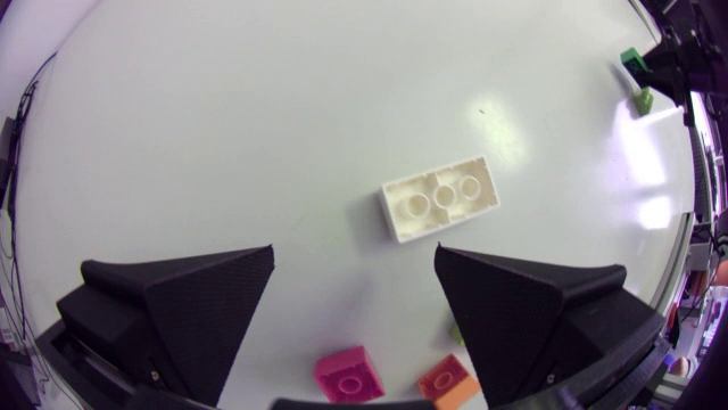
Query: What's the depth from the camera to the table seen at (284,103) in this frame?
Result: 160 millimetres
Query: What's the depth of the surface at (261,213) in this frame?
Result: 149 millimetres
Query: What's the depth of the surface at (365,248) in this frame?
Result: 147 millimetres
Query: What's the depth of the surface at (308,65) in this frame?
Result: 164 millimetres
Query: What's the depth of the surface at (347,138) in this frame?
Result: 157 millimetres
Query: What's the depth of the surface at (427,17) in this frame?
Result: 173 millimetres
